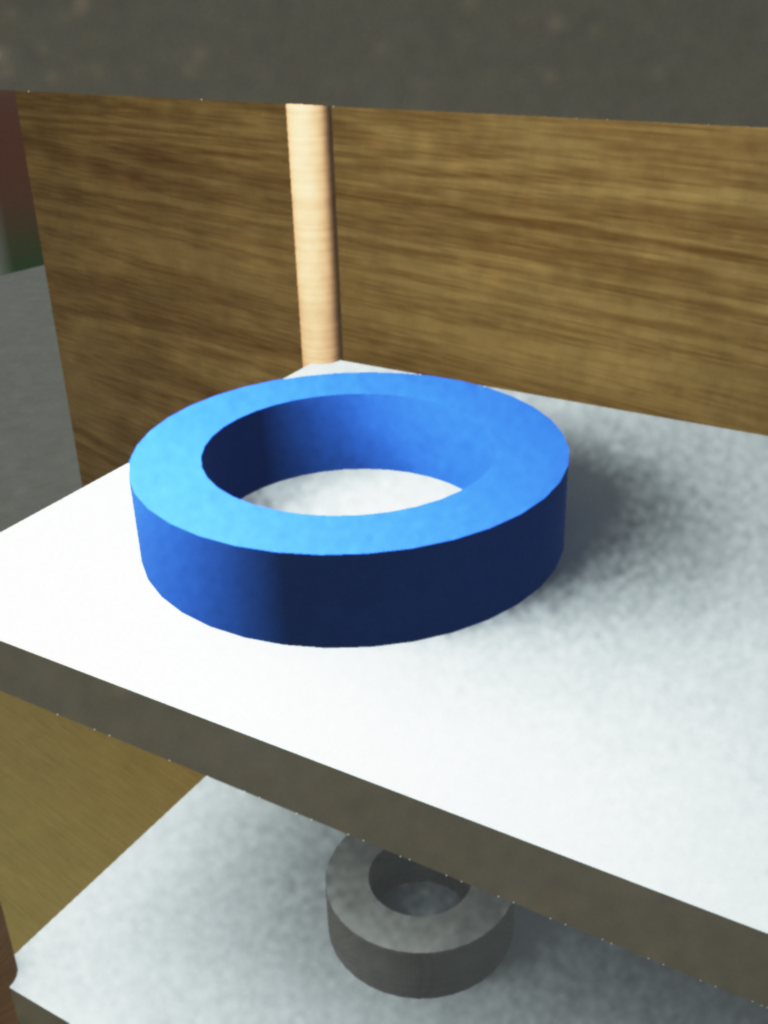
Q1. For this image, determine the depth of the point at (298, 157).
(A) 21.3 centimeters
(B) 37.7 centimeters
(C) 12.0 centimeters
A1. B

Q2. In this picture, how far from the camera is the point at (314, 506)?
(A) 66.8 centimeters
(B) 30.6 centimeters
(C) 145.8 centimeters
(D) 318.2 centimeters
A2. B

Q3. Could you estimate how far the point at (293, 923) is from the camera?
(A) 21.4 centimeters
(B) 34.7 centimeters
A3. B

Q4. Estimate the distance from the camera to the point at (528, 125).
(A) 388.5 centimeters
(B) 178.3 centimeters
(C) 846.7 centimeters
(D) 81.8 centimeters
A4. D

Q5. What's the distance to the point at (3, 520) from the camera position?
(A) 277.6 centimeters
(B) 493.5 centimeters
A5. A

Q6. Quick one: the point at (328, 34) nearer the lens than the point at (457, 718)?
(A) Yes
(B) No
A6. A

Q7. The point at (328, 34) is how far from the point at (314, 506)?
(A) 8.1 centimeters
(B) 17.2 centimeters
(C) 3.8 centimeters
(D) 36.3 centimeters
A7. B

